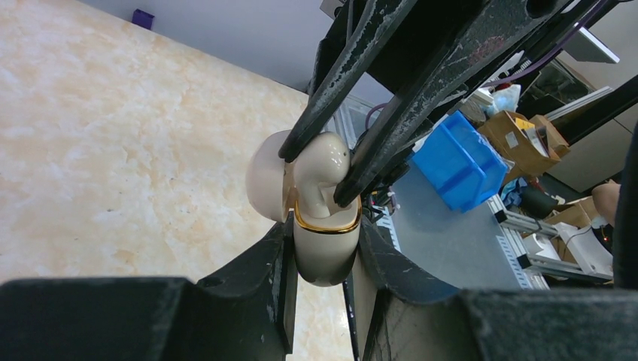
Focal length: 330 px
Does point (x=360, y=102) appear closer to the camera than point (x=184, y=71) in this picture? No.
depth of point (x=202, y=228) About 40.5 cm.
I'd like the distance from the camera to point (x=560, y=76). About 420.8 cm.
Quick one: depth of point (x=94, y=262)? About 32.2 cm.
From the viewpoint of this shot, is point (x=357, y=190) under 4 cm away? No.
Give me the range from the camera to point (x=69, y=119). About 39.7 cm.
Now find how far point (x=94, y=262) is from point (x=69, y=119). About 19.4 cm.
